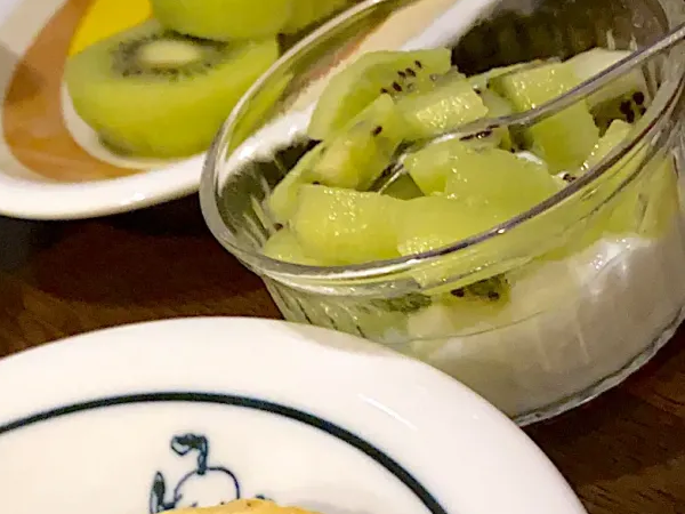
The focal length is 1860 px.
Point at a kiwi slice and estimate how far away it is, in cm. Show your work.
Pixel: (162, 87)
Edges: (72, 101), (272, 65)
Size in the image = √((272 − 72)² + (101 − 65)²) = 203 px
Physical size ≈ 4.6 cm
Depth = focal length × physical size ÷ size in the image = 1860 × 4.6 ÷ 203 = 42.1 cm
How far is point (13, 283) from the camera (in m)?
0.425
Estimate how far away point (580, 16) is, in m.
0.357
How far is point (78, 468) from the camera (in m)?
0.354
